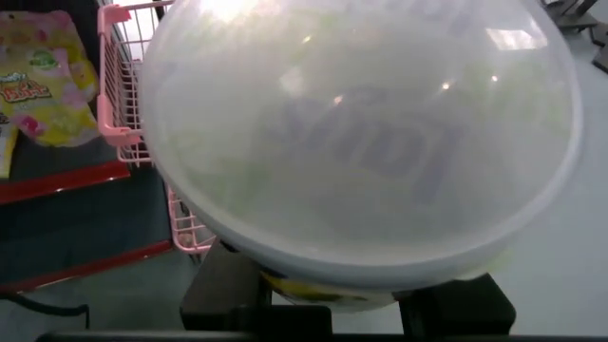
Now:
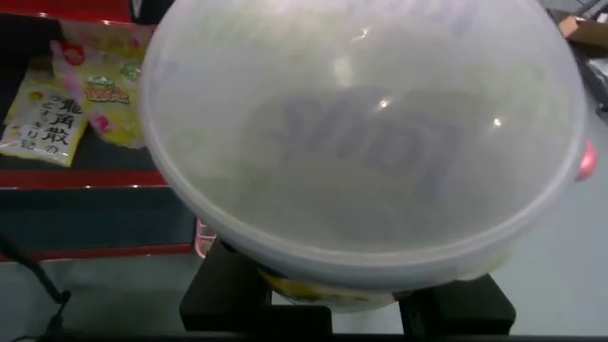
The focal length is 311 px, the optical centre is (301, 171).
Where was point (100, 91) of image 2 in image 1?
[16, 90]
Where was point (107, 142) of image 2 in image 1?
[44, 146]
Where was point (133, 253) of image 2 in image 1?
[113, 263]
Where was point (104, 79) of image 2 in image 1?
[15, 75]
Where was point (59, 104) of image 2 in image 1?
out of view
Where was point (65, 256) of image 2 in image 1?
[42, 282]
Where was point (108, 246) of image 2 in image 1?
[85, 261]
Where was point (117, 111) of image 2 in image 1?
[42, 108]
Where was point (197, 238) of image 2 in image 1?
[174, 233]
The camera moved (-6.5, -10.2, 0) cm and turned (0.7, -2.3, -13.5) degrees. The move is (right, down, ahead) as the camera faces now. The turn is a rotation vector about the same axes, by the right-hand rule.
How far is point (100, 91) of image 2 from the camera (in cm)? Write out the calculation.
Same point in image 1: (16, 90)
Lens distortion: small
Corrected for the turn = (16, 90) rotated by (-0.7, 2.3, 13.5) degrees = (64, 36)
Disparity in y = 36 - 91 = -55 px
Pixels from centre = 36 - 171 = -135 px
Depth = (focal length * move down - pixels from centre * move ahead) / disparity = (311 * (-10.2) - (-135) * 0) / (-55) = (-3172.2 - 0) / (-55) = -3172.2 / (-55) = 57.7 cm
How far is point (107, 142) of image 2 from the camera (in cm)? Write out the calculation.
Same point in image 1: (44, 146)
Lens distortion: small
Corrected for the turn = (44, 146) rotated by (-0.7, 2.3, 13.5) degrees = (77, 95)
Disparity in y = 95 - 142 = -47 px
Pixels from centre = 95 - 171 = -76 px
Depth = (focal length * move down - pixels from centre * move ahead) / disparity = (311 * (-10.2) - (-76) * 0) / (-47) = (-3172.2 - 0) / (-47) = -3172.2 / (-47) = 67.5 cm
